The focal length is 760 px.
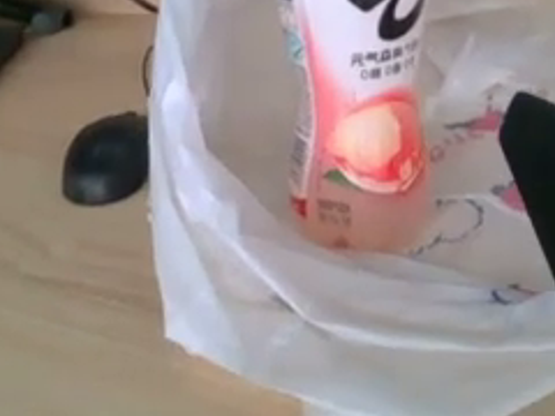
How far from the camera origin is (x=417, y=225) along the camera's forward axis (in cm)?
37.7

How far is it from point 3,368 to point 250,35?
225 mm

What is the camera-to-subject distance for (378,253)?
0.36 m

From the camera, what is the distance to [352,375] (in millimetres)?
281

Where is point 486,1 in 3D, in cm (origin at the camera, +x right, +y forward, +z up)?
(12.2, 46.5, 12.4)

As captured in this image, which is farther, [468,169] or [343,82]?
[468,169]

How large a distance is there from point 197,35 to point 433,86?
202mm

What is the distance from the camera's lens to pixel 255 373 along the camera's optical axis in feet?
0.93

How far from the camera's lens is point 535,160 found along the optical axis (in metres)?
0.12

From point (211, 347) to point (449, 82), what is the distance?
284mm

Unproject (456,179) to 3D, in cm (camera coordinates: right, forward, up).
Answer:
(9.1, 41.2, 1.6)

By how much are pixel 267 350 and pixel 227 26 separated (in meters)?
0.19

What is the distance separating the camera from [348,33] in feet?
1.00

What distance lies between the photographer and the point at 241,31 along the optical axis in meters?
0.42

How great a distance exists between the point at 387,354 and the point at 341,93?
10.8 centimetres

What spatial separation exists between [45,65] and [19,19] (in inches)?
4.92

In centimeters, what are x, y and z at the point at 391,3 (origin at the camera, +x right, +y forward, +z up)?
(4.4, 30.2, 8.1)

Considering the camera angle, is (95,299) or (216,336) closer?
(216,336)

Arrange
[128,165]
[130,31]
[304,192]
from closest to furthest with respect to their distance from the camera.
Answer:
[304,192], [128,165], [130,31]

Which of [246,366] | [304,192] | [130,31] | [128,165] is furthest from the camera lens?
[130,31]

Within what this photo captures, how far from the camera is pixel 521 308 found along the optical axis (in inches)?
12.31

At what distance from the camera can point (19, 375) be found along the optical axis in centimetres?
32.4

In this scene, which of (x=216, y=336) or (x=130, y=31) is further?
(x=130, y=31)
